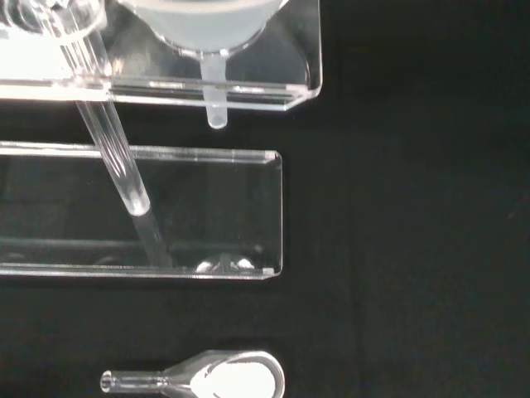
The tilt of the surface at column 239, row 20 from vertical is 21 deg.
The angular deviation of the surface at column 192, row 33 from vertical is 24 deg.
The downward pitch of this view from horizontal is 64 deg.
